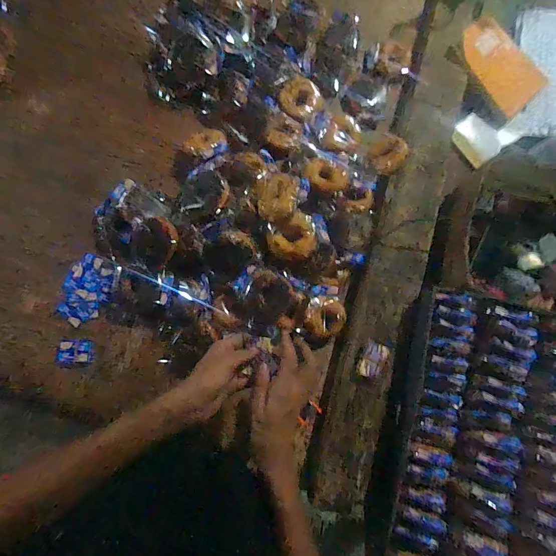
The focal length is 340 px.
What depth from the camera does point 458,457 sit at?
0.532 m

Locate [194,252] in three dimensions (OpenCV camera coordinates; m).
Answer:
(-0.148, -0.046, 0.600)

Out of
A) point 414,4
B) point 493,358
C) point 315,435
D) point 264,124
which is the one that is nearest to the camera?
point 493,358

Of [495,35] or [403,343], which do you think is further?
[495,35]

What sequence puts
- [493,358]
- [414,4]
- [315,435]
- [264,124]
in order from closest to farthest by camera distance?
1. [493,358]
2. [315,435]
3. [264,124]
4. [414,4]

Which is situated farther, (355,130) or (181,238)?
(355,130)

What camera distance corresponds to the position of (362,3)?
0.779 m

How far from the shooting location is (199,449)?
17.55 inches

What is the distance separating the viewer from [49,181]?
0.676m

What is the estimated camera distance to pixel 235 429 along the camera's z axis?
0.475m

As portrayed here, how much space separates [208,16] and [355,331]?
704 millimetres

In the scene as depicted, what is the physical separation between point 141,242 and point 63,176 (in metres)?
0.252

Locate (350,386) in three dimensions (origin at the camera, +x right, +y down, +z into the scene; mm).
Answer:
(127, 191, 590)

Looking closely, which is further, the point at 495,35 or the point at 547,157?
the point at 495,35

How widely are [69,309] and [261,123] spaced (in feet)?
1.669

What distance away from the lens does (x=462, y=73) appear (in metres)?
0.726

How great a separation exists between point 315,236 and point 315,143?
228mm

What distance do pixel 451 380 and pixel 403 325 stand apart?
0.113 metres

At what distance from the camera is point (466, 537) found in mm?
508

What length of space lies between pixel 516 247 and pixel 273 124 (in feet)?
1.770

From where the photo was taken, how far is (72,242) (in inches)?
27.63

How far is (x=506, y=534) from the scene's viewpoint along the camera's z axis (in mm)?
499

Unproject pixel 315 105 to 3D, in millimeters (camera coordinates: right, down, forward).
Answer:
(79, -365, 713)
